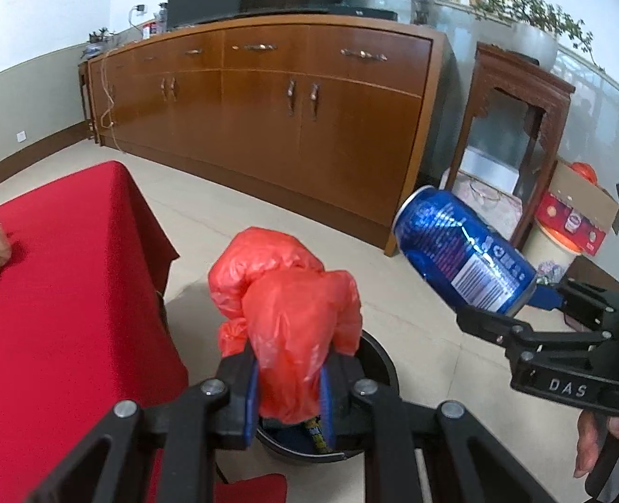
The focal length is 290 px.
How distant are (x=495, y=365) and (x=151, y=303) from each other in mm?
892

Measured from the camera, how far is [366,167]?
89.9 centimetres

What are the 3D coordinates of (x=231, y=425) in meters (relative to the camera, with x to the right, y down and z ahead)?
(-0.020, 0.045, 0.063)

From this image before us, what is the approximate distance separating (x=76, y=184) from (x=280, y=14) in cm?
115.6

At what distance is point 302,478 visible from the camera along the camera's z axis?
439 mm

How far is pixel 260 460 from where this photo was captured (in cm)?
46.1

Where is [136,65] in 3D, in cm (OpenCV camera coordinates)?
(-92.9, -105.2, 113.2)

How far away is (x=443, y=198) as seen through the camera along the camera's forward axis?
189mm

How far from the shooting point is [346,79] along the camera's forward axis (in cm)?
76.4

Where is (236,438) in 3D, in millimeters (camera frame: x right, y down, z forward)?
(-18, 48, 61)

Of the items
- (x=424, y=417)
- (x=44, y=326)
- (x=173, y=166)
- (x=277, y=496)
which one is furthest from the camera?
(x=173, y=166)

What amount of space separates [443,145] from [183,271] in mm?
1139

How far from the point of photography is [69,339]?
0.502 feet

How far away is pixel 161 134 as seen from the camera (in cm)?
133.0

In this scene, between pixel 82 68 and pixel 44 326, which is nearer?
pixel 44 326

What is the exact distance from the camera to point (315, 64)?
77.8 centimetres

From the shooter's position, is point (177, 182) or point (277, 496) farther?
point (177, 182)

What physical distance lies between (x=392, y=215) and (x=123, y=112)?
1712 mm

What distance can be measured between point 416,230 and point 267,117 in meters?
0.95

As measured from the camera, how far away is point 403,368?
67.0cm

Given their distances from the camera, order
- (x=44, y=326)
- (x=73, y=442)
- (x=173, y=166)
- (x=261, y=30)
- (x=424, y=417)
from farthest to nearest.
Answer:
(x=173, y=166)
(x=261, y=30)
(x=44, y=326)
(x=73, y=442)
(x=424, y=417)

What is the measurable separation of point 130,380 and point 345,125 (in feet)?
2.91

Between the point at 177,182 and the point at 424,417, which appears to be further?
the point at 177,182
